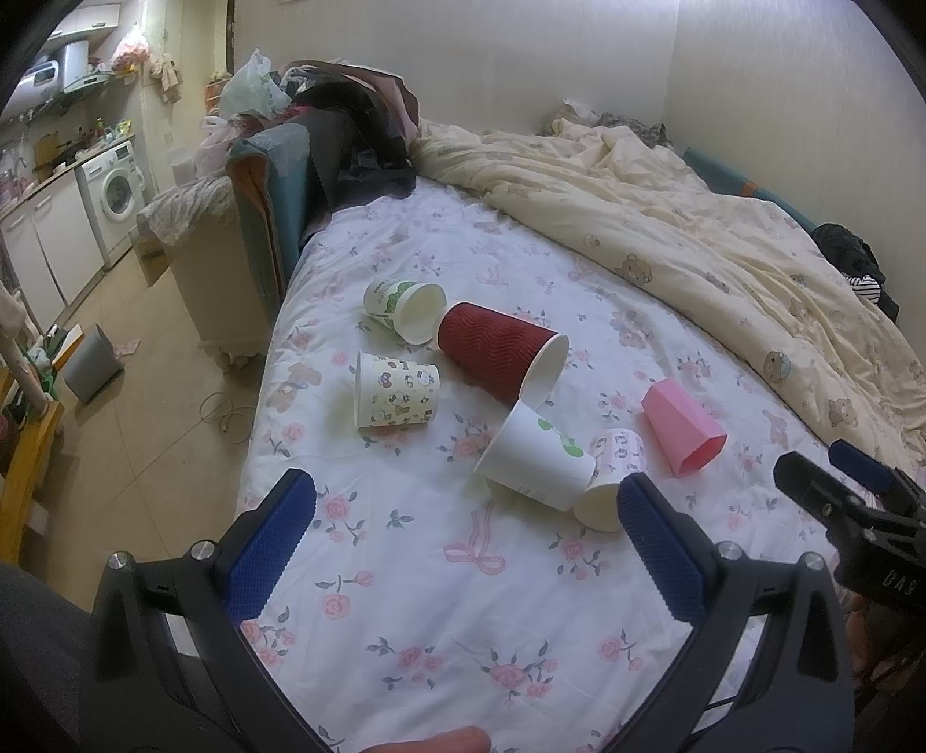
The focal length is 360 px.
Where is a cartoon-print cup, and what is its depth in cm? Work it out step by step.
Location: (397, 397)
Edge pixels: (355, 390), (439, 393)
Apparent span = √((439 - 355)² + (393 - 390)²) = 84 px
Physical span ≈ 7.1 cm
Depth = focal length · physical span / apparent span = 360 · 7.1 / 84 = 30.4 cm
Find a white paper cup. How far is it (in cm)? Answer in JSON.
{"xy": [533, 458], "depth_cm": 25.1}
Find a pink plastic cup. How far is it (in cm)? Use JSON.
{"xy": [683, 429], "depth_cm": 29.7}
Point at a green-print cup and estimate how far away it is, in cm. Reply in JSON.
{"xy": [405, 307], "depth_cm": 36.7}
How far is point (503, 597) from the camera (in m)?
0.222
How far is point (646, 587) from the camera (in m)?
0.227
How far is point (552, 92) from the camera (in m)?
1.187
